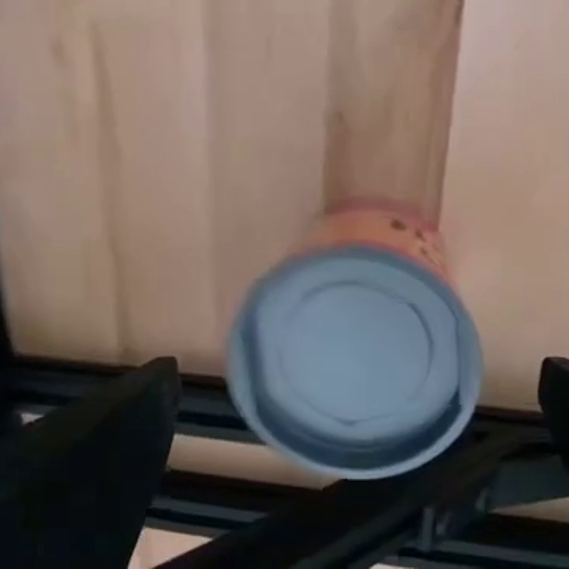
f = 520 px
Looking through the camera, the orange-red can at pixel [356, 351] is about 12.4 cm away.
